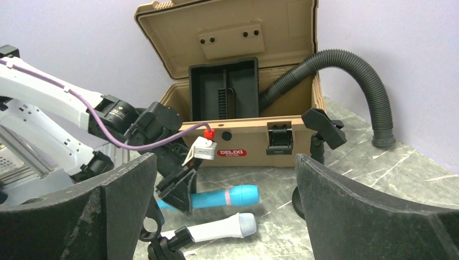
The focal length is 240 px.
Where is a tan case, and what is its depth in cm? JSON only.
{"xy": [179, 21], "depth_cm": 60.2}
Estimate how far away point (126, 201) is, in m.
0.107
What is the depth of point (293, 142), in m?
0.513
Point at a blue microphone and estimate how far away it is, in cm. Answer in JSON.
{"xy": [241, 196], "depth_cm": 49.3}
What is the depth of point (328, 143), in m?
0.385
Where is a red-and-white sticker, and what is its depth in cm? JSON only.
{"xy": [231, 153], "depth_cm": 60.7}
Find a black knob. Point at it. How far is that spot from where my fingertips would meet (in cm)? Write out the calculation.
Where the fingertips would meet: at (224, 158), depth ≈ 14.9 cm
Black knob: at (182, 240), depth ≈ 18.9 cm
Forward = object depth - fingertip depth = 18.9 - 14.9 = 4.0 cm
Right of the fingertips ≈ -3.6 cm
Down from the fingertips ≈ 7.2 cm
Total distance = sqrt(forward^2 + right^2 + down^2) = sqrt(4.0^2 + (-3.6)^2 + 7.2^2) = 9.0 cm
